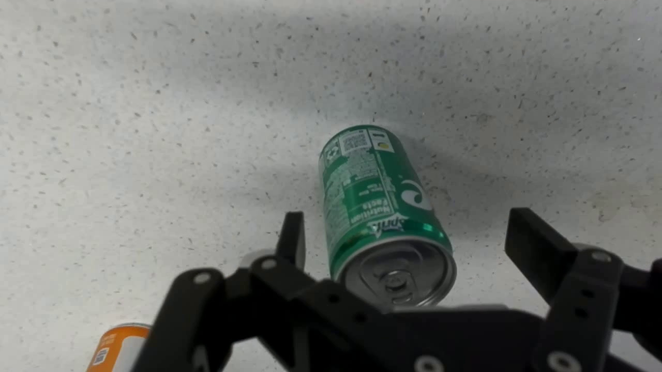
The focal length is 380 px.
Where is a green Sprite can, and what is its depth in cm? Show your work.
Location: (391, 262)
Endpoints: (325, 222), (433, 211)
Apparent size = √((433 - 325)² + (222 - 211)²) = 109 px
Real size ≈ 5.1 cm
Distance from the camera = focal length · real size / apparent size = 380 · 5.1 / 109 = 17.8 cm
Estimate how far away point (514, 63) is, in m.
0.22
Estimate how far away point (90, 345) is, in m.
0.33
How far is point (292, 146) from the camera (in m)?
0.24
